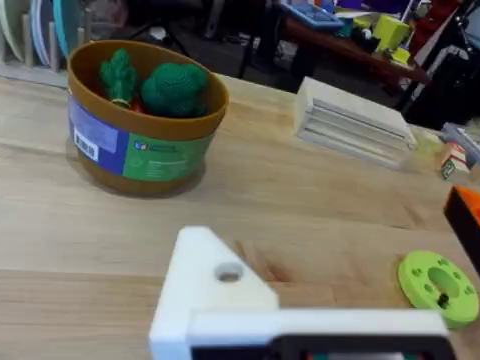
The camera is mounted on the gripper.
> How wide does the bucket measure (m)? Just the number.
0.128
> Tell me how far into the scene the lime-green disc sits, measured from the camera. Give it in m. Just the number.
0.401
